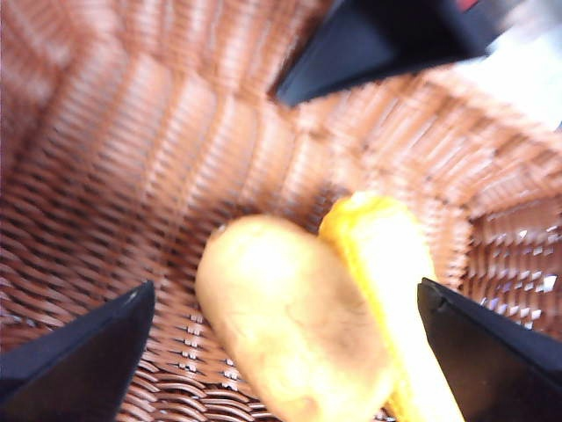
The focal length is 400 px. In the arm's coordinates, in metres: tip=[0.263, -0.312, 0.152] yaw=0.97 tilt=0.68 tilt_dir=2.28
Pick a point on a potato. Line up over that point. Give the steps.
Potato: at (285, 309)
Spot straight below the gripper: (274, 298)
Offset right in the image ~ 0.004 m
Offset up in the image ~ -0.004 m
Image right, in the arm's axes = (cos(yaw), sin(yaw)) = (cos(0.97), sin(0.97)) = (0.565, 0.825)
Image up, in the arm's axes = (-sin(yaw), cos(yaw)) = (-0.825, 0.565)
Move = offset right * image right + offset up * image up = 0.004 * (0.565, 0.825) + (-0.004) * (-0.825, 0.565) = (0.006, 0.001) m
Target = tip + move = (0.263, -0.312) + (0.006, 0.001) = (0.269, -0.311) m
Length of the move = sqrt(0.006**2 + 0.001**2) = 0.006 m
Lined up already (within 0.02 m)? 0.006 < 0.02, so yes
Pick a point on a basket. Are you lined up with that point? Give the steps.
Basket: at (147, 135)
Spot straight below the gripper: (274, 298)
Offset right in the image ~ -0.057 m
Offset up in the image ~ 0.076 m
Image right, in the arm's axes = (cos(yaw), sin(yaw)) = (cos(0.97), sin(0.97)) = (0.565, 0.825)
Image up, in the arm's axes = (-sin(yaw), cos(yaw)) = (-0.825, 0.565)
Move = offset right * image right + offset up * image up = -0.057 * (0.565, 0.825) + 0.076 * (-0.825, 0.565) = (-0.095, -0.004) m
Target = tip + move = (0.263, -0.312) + (-0.095, -0.004) = (0.168, -0.316) m
Length of the move = sqrt((-0.095)**2 + (-0.004)**2) = 0.095 m
Lined up (within 0.02 m)? 0.095 >= 0.02, so no
